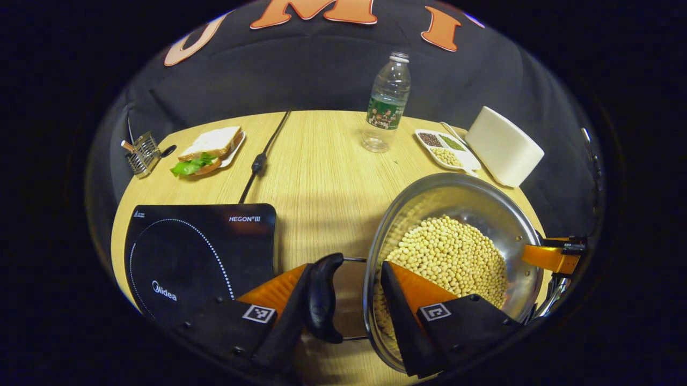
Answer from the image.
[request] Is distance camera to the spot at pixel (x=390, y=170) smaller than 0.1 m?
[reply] No
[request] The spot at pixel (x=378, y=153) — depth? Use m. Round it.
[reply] Around 0.29 m
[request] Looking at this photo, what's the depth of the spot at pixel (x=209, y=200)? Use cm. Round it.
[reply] Around 18 cm
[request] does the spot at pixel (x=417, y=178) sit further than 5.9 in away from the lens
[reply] Yes
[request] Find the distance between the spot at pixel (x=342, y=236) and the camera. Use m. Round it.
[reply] Around 0.18 m
